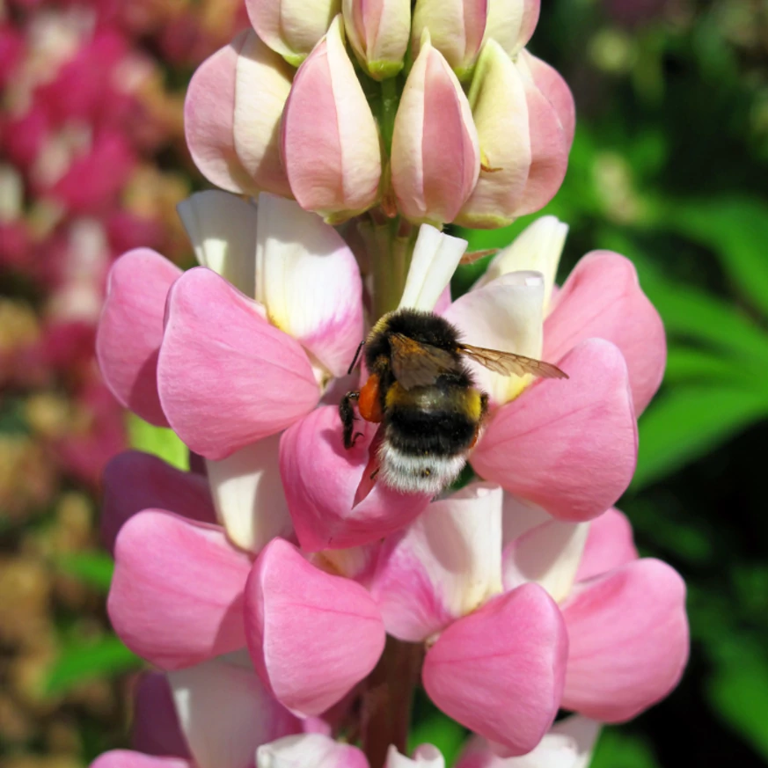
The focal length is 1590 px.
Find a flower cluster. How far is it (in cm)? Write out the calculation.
Position in the image: (362, 552)
Edge pixels: (103, 368), (683, 636)
Size in the image = √((683 − 103)² + (636 − 368)²) = 639 px
Actual size ≈ 5.7 cm
Depth = focal length × actual size ÷ size in the image = 1590 × 5.7 ÷ 639 = 14.2 cm
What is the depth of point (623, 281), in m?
0.14
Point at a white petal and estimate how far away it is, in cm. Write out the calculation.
Position in the image: (309, 282)
Edge pixels: (270, 194), (346, 370)
Size in the image = √((346 − 270)² + (370 − 194)²) = 192 px
Actual size ≈ 1.7 cm
Depth = focal length × actual size ÷ size in the image = 1590 × 1.7 ÷ 192 = 14.1 cm
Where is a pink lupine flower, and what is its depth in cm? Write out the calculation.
Position in the image: (343, 471)
Edge pixels: (314, 550), (441, 233)
Size in the image = √((441 − 314)² + (550 − 233)²) = 341 px
Actual size ≈ 2.9 cm
Depth = focal length × actual size ÷ size in the image = 1590 × 2.9 ÷ 341 = 13.5 cm
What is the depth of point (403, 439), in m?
0.13
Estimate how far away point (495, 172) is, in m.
0.14
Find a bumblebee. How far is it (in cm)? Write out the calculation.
Position in the image: (425, 398)
Edge pixels: (390, 486), (453, 326)
Size in the image = √((453 − 390)² + (486 − 326)²) = 172 px
Actual size ≈ 1.4 cm
Depth = focal length × actual size ÷ size in the image = 1590 × 1.4 ÷ 172 = 12.9 cm
